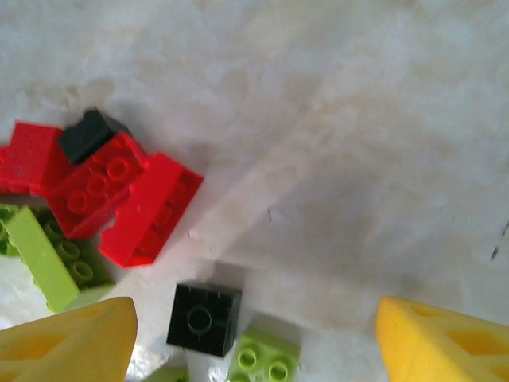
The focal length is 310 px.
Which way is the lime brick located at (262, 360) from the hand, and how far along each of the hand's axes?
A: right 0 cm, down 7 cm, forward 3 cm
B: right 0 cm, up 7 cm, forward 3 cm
A: right 0 cm, down 7 cm, forward 3 cm
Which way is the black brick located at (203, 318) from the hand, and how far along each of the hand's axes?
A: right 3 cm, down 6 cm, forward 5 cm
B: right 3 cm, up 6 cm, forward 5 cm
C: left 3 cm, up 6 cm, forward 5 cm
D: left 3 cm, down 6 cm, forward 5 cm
D: left 3 cm, down 6 cm, forward 5 cm
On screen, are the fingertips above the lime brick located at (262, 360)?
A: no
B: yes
B: yes
